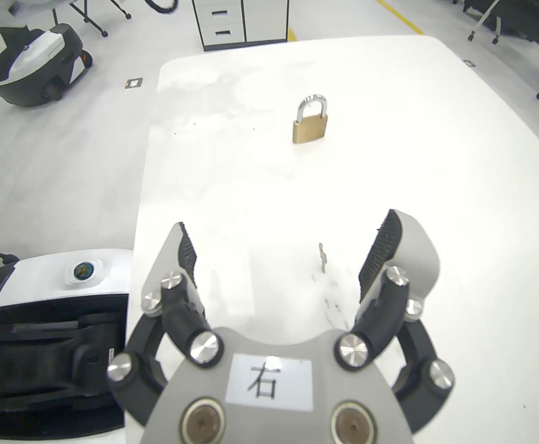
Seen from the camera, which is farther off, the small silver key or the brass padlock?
the brass padlock
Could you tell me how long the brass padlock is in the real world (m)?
0.059 m
